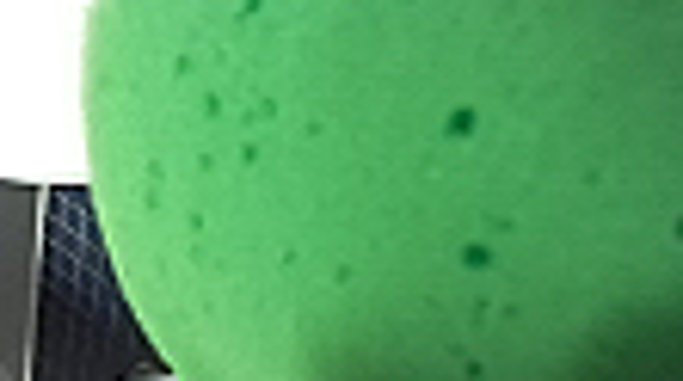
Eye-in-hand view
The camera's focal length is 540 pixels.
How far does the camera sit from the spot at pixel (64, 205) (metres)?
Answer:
0.968 m
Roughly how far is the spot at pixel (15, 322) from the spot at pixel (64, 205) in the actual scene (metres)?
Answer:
0.318 m
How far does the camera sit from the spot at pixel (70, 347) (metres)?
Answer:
1.076 m
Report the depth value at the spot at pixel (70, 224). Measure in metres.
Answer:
0.971 m
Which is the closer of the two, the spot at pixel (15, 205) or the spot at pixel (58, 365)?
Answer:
the spot at pixel (15, 205)
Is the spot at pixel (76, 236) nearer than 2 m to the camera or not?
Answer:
yes
